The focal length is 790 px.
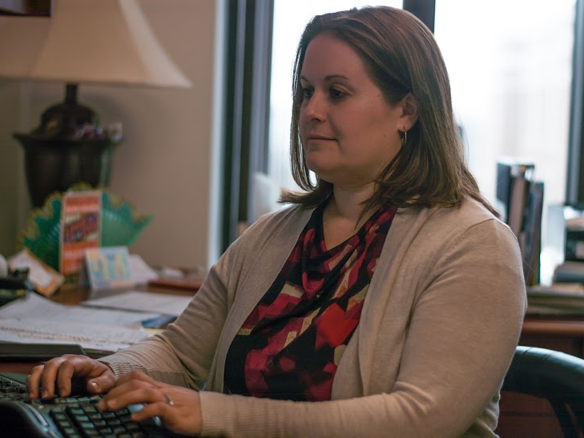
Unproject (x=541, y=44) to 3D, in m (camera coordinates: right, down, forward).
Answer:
(0.89, -0.62, 2.79)

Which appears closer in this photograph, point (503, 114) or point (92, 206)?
point (92, 206)

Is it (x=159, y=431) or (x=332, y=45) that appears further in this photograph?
(x=332, y=45)

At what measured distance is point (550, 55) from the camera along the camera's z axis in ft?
9.16

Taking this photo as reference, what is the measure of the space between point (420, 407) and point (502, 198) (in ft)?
4.81

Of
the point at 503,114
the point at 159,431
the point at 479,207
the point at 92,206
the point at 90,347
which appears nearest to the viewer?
the point at 159,431

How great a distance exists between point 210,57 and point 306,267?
159cm

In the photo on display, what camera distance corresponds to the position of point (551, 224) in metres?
2.42

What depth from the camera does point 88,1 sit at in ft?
7.50

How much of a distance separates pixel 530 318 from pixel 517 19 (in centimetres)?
131

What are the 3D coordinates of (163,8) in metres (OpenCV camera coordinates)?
(-0.45, -0.73, 2.75)

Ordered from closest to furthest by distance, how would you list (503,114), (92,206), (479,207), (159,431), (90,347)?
(159,431), (479,207), (90,347), (92,206), (503,114)

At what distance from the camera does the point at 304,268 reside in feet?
4.34

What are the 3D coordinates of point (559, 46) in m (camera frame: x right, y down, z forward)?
(0.95, -0.61, 2.78)

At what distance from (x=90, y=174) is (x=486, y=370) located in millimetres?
1603

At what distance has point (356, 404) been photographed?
3.35 ft

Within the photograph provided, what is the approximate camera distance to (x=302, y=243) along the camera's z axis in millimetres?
1380

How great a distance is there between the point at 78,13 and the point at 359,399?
1.65 metres

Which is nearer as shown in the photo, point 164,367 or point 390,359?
point 390,359

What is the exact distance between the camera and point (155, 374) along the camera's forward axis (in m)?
1.32

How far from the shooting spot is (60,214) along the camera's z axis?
7.02 ft

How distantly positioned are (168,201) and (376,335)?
5.79 ft

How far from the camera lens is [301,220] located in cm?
143
